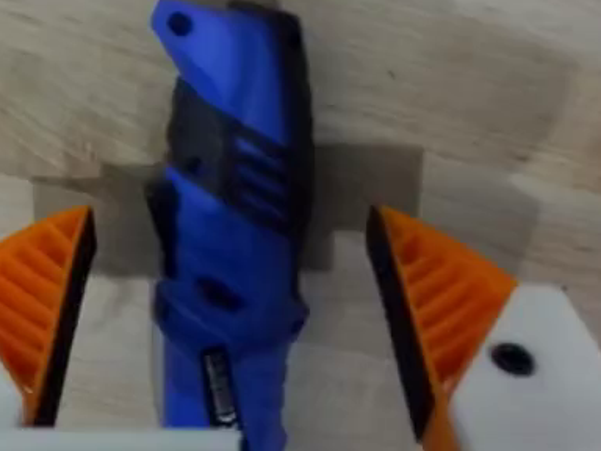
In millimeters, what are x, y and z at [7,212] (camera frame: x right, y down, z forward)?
(-112, -5, 208)

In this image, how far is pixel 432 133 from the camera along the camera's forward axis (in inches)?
8.54

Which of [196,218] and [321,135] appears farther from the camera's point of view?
[321,135]

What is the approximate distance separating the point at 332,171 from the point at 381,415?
0.12m

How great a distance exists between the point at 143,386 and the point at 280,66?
14.9 cm

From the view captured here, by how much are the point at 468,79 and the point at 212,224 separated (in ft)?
0.35

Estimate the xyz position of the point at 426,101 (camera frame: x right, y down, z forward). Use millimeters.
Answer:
(44, -45, 212)

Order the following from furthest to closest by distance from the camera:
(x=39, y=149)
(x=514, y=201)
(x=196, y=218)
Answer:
(x=514, y=201)
(x=39, y=149)
(x=196, y=218)

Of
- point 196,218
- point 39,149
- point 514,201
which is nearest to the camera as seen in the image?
point 196,218

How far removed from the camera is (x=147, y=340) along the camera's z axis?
23.7cm

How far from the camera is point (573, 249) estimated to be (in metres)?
0.24

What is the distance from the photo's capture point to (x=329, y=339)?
0.811ft

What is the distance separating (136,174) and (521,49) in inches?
5.66

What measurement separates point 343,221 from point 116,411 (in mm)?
132

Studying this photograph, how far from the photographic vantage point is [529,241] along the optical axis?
0.24 m

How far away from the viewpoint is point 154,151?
206 mm

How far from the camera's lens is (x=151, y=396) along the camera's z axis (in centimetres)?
24.9

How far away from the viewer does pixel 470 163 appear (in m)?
0.22

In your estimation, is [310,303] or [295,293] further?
[310,303]

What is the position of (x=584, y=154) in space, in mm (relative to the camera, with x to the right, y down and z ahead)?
(105, -27, 228)

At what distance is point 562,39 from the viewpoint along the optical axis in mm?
209

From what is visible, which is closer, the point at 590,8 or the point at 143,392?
the point at 590,8

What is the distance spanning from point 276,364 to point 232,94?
3.91 inches
